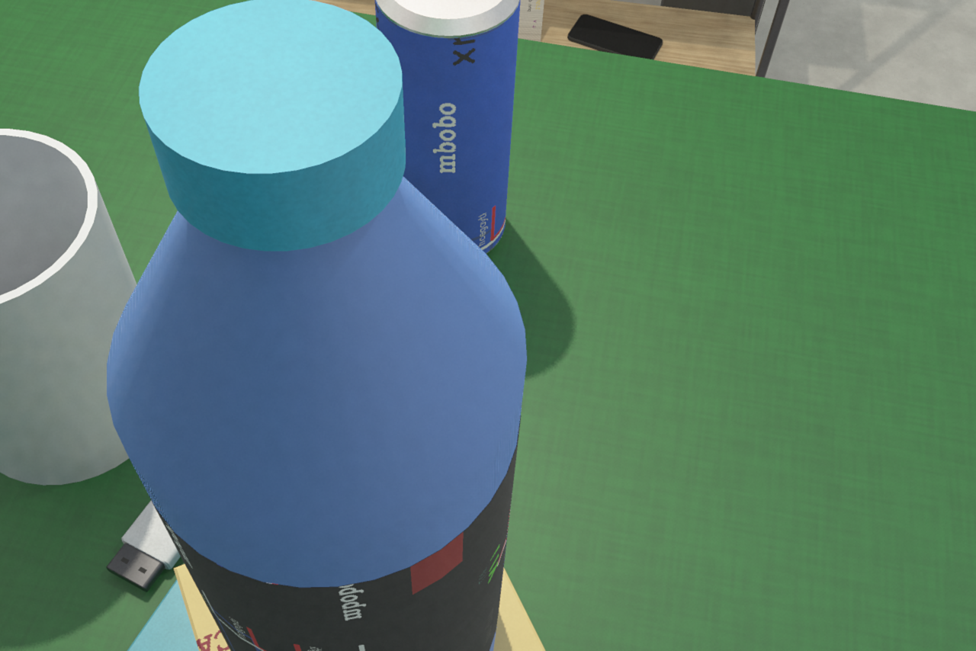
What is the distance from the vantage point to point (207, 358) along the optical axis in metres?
0.134

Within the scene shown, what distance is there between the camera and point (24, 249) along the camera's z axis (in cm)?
39.4

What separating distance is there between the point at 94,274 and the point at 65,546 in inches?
4.41

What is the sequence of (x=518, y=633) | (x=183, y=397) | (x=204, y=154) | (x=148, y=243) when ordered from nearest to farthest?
(x=204, y=154), (x=183, y=397), (x=518, y=633), (x=148, y=243)

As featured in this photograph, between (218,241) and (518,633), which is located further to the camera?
(518,633)

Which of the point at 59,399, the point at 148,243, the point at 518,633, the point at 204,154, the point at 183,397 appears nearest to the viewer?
the point at 204,154

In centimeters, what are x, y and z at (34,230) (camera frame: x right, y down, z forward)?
(-17.1, -3.6, 38.7)

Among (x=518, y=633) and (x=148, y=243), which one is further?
(x=148, y=243)

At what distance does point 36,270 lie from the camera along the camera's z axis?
15.94 inches

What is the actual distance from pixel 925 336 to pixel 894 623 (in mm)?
135

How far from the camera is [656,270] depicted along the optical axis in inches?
18.28

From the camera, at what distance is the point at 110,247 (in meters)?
0.344

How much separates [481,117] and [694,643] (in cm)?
20.9

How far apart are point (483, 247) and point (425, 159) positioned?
0.209 ft

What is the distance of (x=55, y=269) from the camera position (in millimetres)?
315

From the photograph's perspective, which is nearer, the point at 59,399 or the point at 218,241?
the point at 218,241

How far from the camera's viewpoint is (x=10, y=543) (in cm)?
37.9

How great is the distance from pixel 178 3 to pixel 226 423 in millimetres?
486

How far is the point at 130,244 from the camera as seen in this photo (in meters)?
0.463

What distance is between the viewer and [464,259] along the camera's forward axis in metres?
0.151

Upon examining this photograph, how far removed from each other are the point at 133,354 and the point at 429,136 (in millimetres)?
260

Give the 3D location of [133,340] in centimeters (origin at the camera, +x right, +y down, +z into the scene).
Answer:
(-5.1, 0.2, 14.7)

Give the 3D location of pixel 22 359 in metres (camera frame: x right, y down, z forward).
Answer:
(-0.149, 0.011, 0.329)
